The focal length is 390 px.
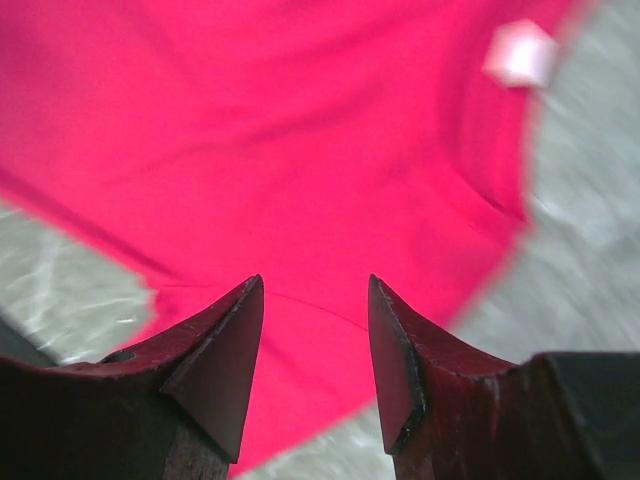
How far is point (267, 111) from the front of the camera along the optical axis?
0.899 ft

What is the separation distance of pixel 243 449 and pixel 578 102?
33.8cm

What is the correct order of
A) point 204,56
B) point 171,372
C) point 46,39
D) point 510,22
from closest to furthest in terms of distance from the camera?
1. point 171,372
2. point 510,22
3. point 204,56
4. point 46,39

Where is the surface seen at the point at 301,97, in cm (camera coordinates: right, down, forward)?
(-1.8, -9.6, 26.8)

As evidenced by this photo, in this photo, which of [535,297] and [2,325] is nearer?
[535,297]

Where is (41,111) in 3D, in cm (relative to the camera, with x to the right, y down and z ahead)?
(-23.3, -10.3, 31.6)

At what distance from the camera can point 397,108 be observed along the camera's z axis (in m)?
0.255

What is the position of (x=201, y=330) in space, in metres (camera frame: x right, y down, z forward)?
(-0.030, 0.022, 0.093)

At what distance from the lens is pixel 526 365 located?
0.036m

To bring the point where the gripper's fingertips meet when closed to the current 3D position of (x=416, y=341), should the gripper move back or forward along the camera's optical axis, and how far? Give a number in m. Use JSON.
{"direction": "back", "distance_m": 0.063}

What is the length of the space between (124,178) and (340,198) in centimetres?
17.3

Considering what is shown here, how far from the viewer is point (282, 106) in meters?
0.271

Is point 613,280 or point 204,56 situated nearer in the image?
point 613,280

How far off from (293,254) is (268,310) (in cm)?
4.6

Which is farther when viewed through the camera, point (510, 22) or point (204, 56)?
point (204, 56)

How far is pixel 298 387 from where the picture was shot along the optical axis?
288 millimetres

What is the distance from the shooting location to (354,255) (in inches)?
10.63

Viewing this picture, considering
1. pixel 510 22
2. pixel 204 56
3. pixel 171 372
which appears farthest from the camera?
pixel 204 56

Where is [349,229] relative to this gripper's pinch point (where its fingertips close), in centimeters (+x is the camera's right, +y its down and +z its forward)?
(2.0, -2.4, 12.0)

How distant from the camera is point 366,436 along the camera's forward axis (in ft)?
0.939

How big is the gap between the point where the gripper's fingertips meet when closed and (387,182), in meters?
0.133

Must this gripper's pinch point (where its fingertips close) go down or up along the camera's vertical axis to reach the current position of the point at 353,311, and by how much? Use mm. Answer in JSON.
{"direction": "down", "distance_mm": 33}

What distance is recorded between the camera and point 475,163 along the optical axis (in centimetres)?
25.0

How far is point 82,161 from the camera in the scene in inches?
12.30

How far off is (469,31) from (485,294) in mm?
169

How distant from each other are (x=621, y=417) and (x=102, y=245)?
1.152 ft

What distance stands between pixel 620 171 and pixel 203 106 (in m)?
0.281
